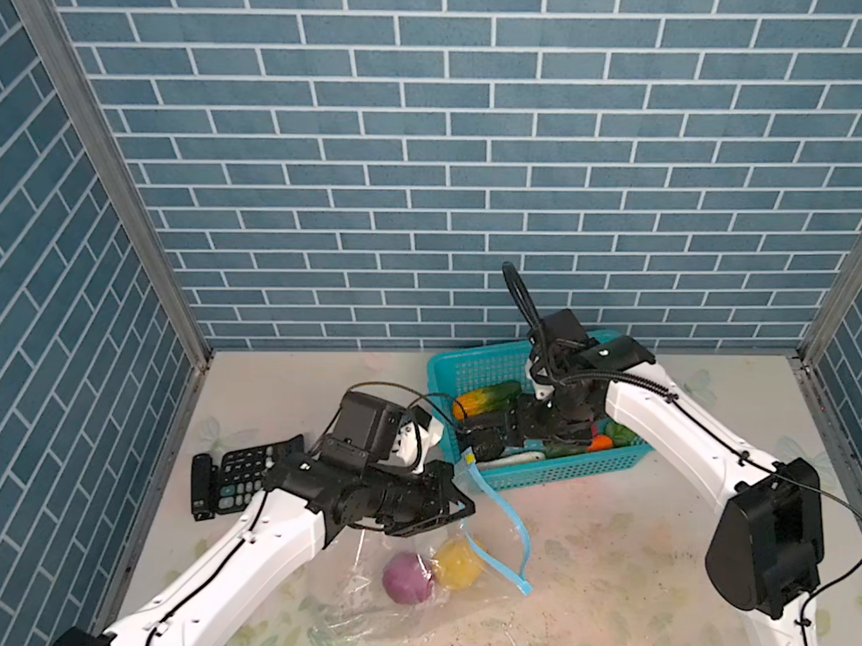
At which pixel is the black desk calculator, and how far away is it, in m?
(238, 467), 1.048 m
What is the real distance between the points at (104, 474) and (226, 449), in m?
0.185
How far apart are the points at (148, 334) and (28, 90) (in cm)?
39.6
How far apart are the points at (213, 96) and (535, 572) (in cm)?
82.0
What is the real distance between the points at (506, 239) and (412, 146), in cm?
21.6
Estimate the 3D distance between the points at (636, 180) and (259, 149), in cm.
57.3
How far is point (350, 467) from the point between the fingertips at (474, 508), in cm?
21.2
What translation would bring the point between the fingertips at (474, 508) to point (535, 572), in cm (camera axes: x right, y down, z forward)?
8.9, 11.9, 15.9
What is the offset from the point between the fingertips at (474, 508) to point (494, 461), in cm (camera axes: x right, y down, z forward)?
2.9, -4.0, 22.3
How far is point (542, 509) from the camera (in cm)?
103.0
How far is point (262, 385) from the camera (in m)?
1.195
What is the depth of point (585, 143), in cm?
94.8
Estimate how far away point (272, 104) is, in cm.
90.4
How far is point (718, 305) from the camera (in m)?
1.192
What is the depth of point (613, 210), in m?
1.033
